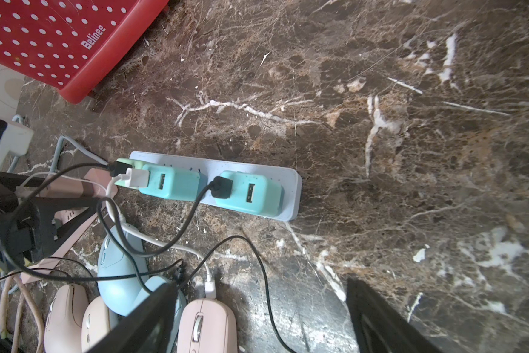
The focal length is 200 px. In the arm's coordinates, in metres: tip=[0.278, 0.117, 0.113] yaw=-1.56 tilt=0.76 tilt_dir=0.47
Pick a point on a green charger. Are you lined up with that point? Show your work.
Green charger: at (169, 186)
Going straight down, the gripper lands at: (305, 258)
Error right in the picture ~ -0.097 m
Error up in the picture ~ 0.057 m
Picture right, in the arm's axes = (cos(yaw), sin(yaw)) = (cos(-1.56), sin(-1.56)) = (0.011, -1.000)
Picture up, in the arm's axes = (-sin(yaw), cos(yaw)) = (1.000, 0.011)
Move = error right * picture right + error up * picture up = -0.097 * (0.011, -1.000) + 0.057 * (1.000, 0.011) = (0.056, 0.098) m
Target = tip + move = (0.278, 0.117) + (0.056, 0.098) = (0.334, 0.215) m
Length of the move = sqrt(0.056**2 + 0.098**2) = 0.113 m
Lined up (within 0.02 m)? 0.113 >= 0.02, so no
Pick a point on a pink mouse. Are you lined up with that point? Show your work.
Pink mouse: at (206, 325)
Going straight down, the gripper lands at: (305, 258)
Error right in the picture ~ -0.089 m
Error up in the picture ~ -0.058 m
Picture right, in the arm's axes = (cos(yaw), sin(yaw)) = (cos(-1.56), sin(-1.56)) = (0.011, -1.000)
Picture up, in the arm's axes = (-sin(yaw), cos(yaw)) = (1.000, 0.011)
Move = error right * picture right + error up * picture up = -0.089 * (0.011, -1.000) + (-0.058) * (1.000, 0.011) = (-0.059, 0.088) m
Target = tip + move = (0.278, 0.117) + (-0.059, 0.088) = (0.219, 0.205) m
Length of the move = sqrt((-0.059)**2 + 0.088**2) = 0.106 m
Lined up (within 0.02 m)? 0.106 >= 0.02, so no
